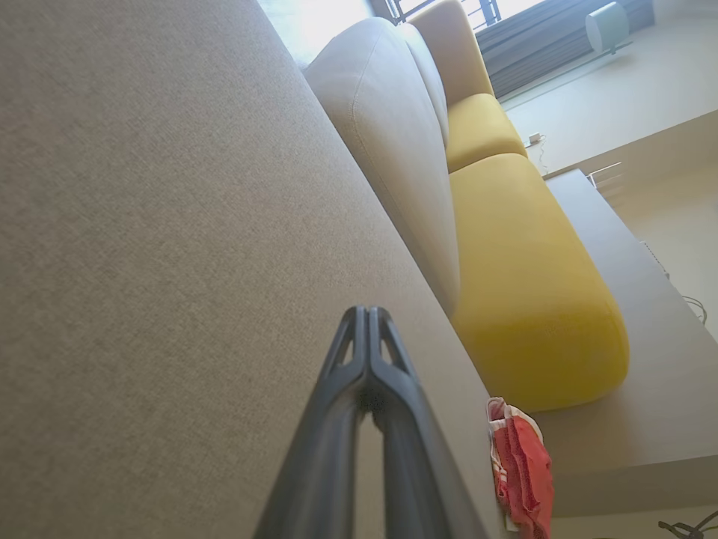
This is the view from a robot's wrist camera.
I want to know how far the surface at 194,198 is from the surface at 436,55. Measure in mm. 2799
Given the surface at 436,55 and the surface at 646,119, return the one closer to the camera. surface at 646,119
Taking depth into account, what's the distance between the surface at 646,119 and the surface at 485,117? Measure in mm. 815
